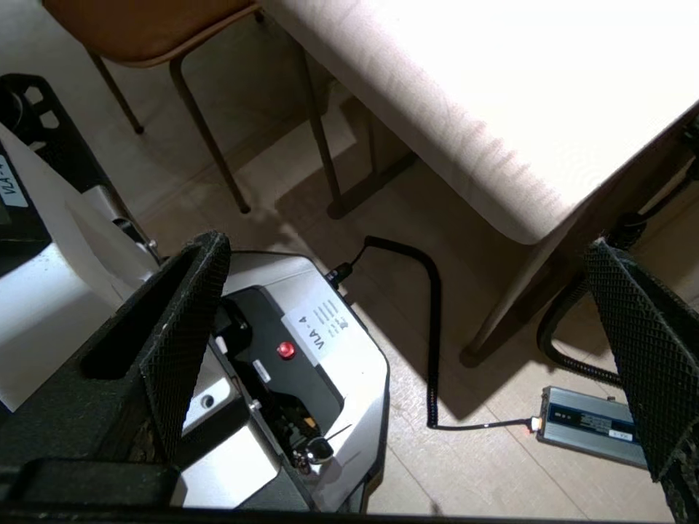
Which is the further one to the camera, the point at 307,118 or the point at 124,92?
the point at 124,92

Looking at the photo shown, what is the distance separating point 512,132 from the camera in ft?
0.952

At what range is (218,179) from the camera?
1.255 metres

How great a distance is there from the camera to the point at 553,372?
0.967 m

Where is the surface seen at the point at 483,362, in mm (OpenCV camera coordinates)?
(291, 216, 993)

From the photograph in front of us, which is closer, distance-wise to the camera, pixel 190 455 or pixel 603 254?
pixel 603 254

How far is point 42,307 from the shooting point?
0.239 metres

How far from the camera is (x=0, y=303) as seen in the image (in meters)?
0.233

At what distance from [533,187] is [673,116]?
9.7cm

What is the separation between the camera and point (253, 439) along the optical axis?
0.410 metres

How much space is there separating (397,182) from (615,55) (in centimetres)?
89.1

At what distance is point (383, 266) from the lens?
1106mm

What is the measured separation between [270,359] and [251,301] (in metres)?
0.109

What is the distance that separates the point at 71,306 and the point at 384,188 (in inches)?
38.98

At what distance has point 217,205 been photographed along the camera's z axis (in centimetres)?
122.7

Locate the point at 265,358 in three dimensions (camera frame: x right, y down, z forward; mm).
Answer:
(-137, 161, 790)

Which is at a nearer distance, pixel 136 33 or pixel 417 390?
pixel 136 33

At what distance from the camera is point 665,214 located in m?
0.735

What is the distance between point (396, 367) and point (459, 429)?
18.1 cm

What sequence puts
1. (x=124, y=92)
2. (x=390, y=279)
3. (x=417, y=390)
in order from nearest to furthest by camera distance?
(x=417, y=390) → (x=390, y=279) → (x=124, y=92)

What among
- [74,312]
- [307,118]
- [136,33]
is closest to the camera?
[74,312]

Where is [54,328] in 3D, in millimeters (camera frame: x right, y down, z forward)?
(-154, 35, 252)

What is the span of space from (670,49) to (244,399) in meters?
0.438
